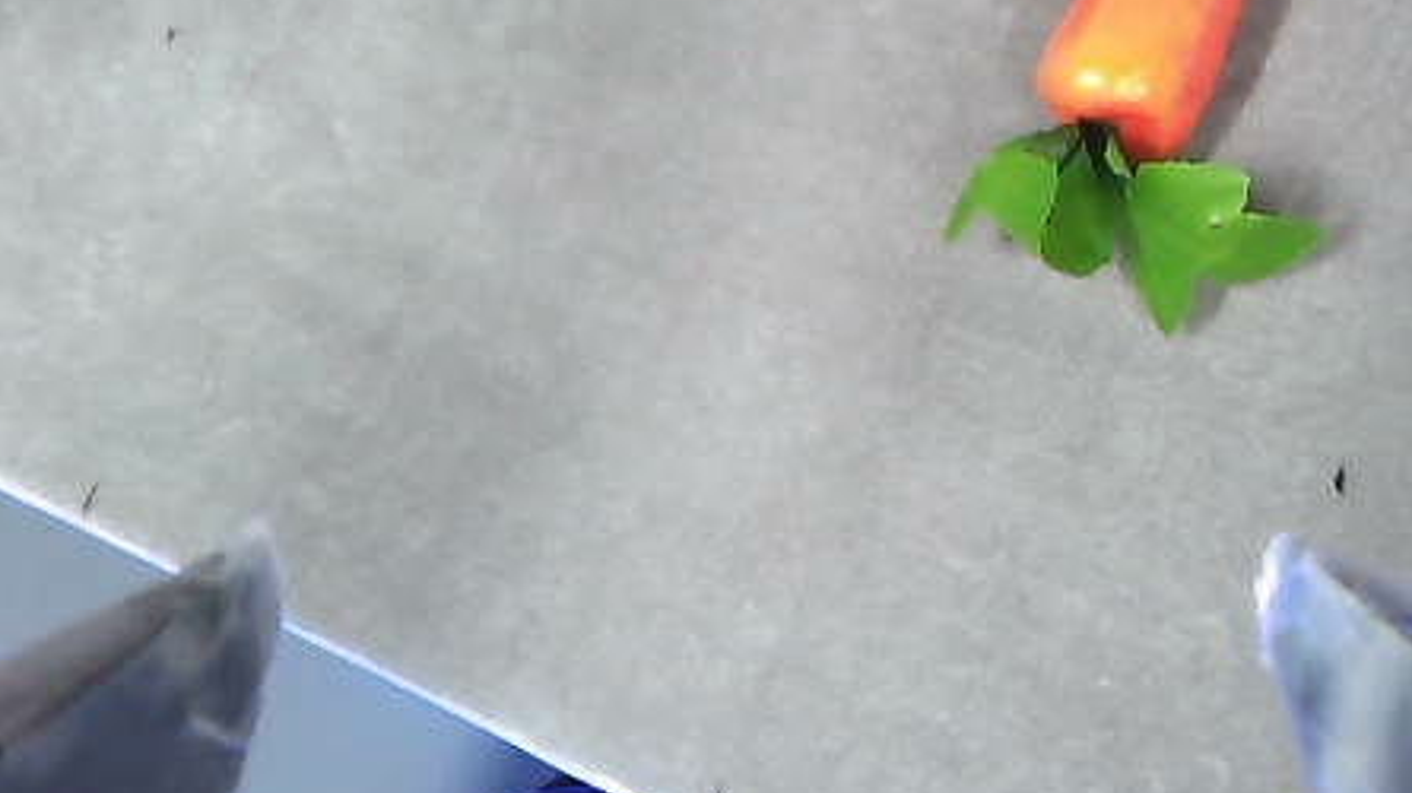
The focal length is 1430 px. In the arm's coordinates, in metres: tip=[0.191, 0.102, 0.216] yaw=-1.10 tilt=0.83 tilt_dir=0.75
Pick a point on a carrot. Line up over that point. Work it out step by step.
Carrot: at (1134, 52)
Where the gripper would land: (1047, 791)
Error right in the image ≈ 0.036 m
Error up in the image ≈ 0.158 m
Image right, in the arm's axes = (cos(yaw), sin(yaw)) = (cos(-1.10), sin(-1.10)) = (0.454, -0.891)
Image up, in the arm's axes = (-sin(yaw), cos(yaw)) = (0.891, 0.454)
Move = error right * image right + error up * image up = 0.036 * (0.454, -0.891) + 0.158 * (0.891, 0.454) = (0.157, 0.040) m
Target = tip + move = (0.191, 0.102) + (0.157, 0.040) = (0.348, 0.142) m
Distance to move = sqrt(0.157^2 + 0.040^2) = 0.162 m
Lined up already (within 0.02 m)? 0.162 >= 0.02, so no
